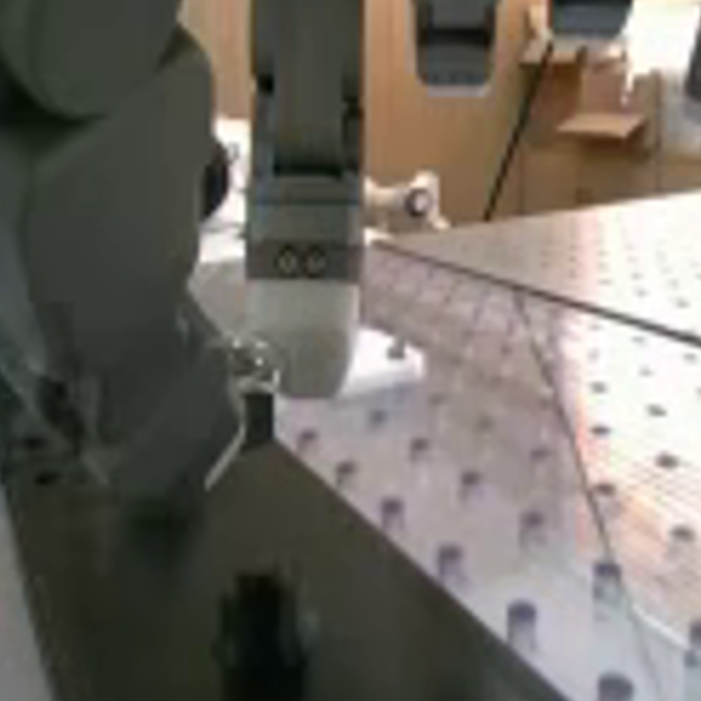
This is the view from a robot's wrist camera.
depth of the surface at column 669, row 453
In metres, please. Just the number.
0.22

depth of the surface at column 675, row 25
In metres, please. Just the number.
3.02

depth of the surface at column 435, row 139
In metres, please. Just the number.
3.25

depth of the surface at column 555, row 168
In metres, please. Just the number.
3.36

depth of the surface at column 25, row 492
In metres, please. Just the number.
0.20

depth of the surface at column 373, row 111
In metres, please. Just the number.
3.08

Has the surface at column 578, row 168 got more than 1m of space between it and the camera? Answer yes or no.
yes

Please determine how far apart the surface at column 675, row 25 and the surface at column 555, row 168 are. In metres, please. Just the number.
0.66

